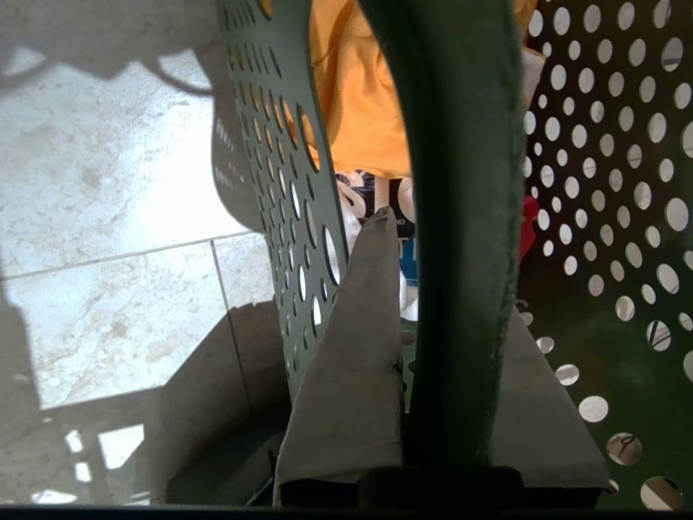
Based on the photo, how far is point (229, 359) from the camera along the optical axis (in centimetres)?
57.3

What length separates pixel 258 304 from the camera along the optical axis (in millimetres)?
563

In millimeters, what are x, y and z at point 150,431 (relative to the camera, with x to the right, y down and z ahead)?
(-235, 206, 570)

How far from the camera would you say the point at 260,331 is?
0.575 meters

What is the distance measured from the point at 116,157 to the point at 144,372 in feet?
0.789

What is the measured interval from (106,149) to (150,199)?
2.33 inches

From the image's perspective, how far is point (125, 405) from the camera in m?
0.548

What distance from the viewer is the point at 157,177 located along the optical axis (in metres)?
0.477

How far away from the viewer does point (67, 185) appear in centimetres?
45.3

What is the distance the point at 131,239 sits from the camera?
1.604 ft

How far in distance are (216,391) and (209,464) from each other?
0.271 ft

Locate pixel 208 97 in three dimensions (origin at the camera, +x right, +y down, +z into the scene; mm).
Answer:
(-134, -159, 466)

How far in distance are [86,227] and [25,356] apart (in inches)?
5.98

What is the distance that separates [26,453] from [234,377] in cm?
23.2

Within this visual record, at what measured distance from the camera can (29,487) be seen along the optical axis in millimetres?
542

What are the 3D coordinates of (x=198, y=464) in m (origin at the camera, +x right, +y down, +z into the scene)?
(-0.177, 0.246, 0.566)

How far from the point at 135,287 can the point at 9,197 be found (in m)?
0.136

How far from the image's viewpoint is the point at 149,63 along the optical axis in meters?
0.441
